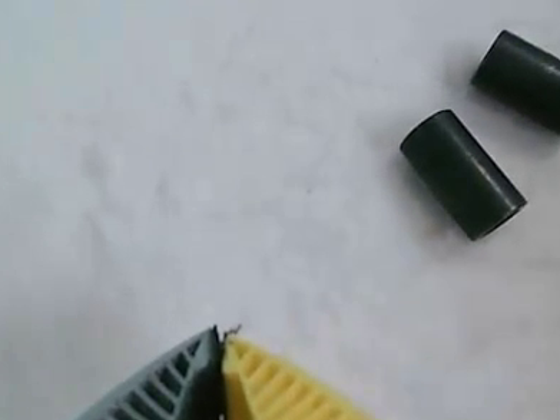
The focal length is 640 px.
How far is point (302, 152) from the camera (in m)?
0.191
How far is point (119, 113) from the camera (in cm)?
20.0
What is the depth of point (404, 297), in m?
0.176
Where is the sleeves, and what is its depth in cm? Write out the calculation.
Pixel: (461, 174)
Opposite edges: (419, 125), (500, 224)
Size in the image = sqrt((500 - 419)**2 + (224 - 125)**2) = 128 px
True size ~ 3.6 cm
Distance = focal length * true size / size in the image = 640 * 3.6 / 128 = 18.0 cm
